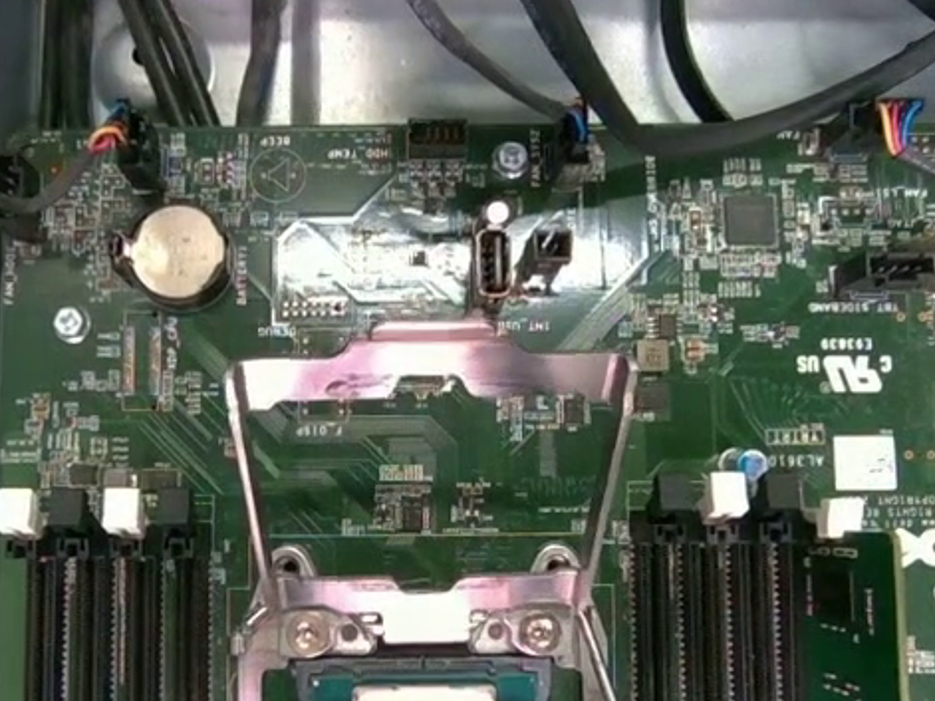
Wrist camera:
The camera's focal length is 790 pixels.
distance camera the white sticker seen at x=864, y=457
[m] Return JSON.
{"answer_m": 0.166}
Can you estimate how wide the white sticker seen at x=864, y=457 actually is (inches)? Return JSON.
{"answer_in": 0.5}
